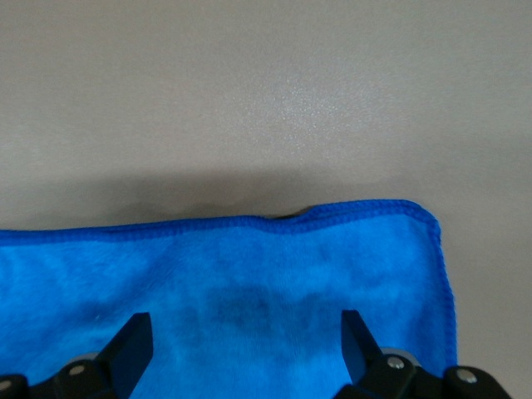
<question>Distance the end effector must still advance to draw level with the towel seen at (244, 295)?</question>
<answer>Approximately 11 millimeters.</answer>
